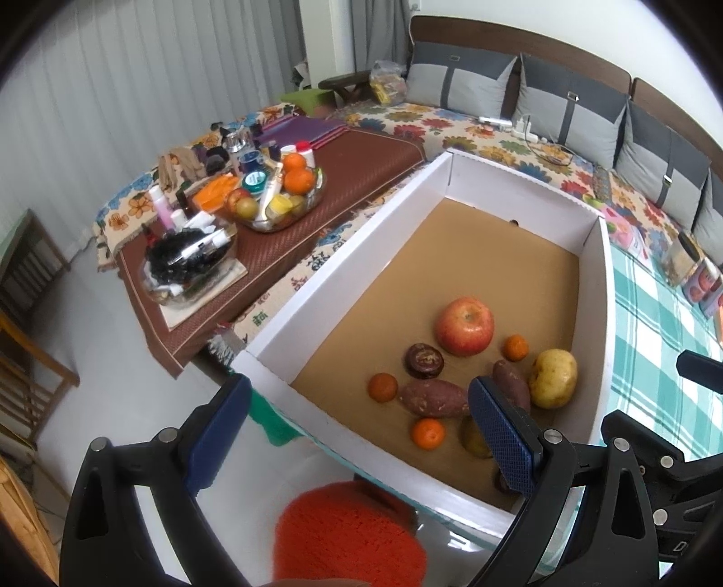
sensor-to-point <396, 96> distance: 1143 millimeters
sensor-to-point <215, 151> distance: 847 millimeters
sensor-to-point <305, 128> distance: 939 millimeters
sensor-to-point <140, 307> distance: 503 millimeters
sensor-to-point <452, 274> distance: 385 millimeters
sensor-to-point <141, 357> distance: 1224 millimeters
